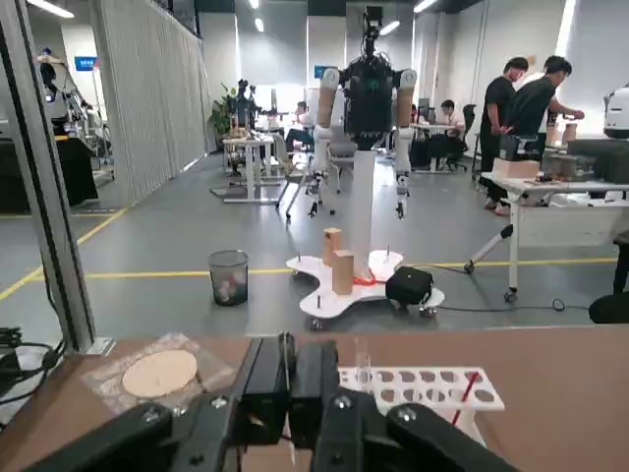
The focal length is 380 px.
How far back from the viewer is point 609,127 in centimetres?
364.2

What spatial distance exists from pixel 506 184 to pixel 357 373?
2196 millimetres

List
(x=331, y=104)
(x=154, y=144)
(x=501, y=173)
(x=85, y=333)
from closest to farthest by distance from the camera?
(x=85, y=333) < (x=331, y=104) < (x=501, y=173) < (x=154, y=144)

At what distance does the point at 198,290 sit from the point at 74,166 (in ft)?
9.523

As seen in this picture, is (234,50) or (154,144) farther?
(234,50)

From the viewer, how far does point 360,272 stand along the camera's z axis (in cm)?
239.2

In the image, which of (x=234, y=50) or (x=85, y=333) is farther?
(x=234, y=50)

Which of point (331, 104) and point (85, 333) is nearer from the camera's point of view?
point (85, 333)

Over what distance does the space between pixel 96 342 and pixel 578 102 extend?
6412mm

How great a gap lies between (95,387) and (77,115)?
600.1 cm

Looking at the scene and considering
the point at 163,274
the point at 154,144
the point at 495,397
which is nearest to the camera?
the point at 495,397

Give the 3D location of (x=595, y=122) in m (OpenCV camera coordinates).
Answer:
(3.669, -1.555, 4.982)

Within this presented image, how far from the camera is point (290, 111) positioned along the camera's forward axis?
710.9 centimetres

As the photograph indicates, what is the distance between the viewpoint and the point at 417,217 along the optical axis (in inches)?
162.76

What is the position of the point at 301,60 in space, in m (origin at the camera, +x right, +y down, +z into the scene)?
(-0.296, -3.236, 6.825)

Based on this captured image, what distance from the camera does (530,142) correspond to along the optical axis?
7.692 feet

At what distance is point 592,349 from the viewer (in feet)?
2.337

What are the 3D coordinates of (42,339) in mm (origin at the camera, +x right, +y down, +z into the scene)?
(-1403, 510, 1923)

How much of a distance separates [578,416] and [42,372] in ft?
2.774

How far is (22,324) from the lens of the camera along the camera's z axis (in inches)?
80.73

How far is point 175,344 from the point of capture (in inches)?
19.59

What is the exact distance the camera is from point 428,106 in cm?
674.5

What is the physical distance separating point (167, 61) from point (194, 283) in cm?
477.5
